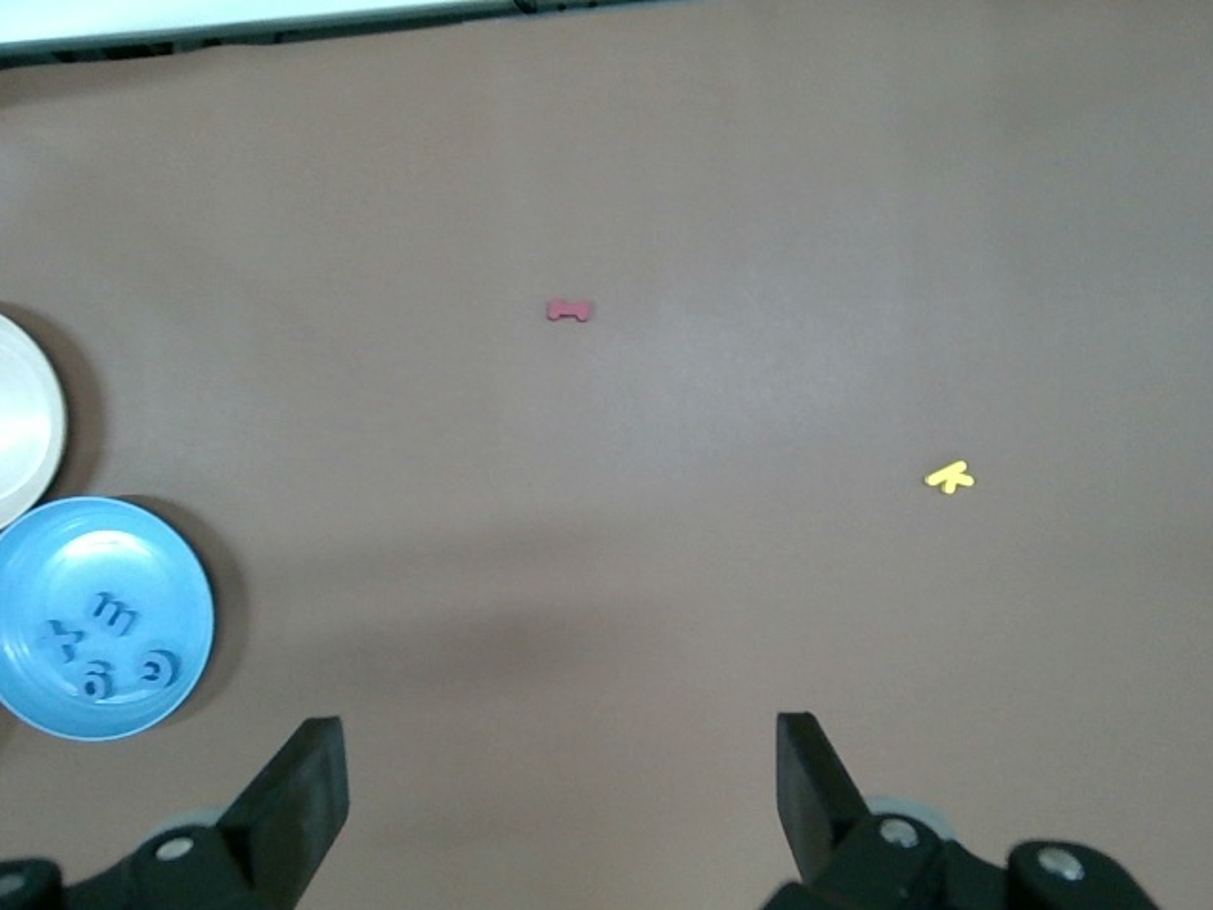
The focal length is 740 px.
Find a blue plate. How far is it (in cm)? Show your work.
Position in the image: (107, 607)
Edges: (107, 499), (107, 738)
Size in the image = 738 − 499 = 239 px
Physical size ≈ 19.1 cm
Depth = focal length × physical size / size in the image = 740 × 19.1 / 239 = 59.1 cm
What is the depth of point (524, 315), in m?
0.596
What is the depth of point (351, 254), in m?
0.597
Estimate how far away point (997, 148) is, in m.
0.581
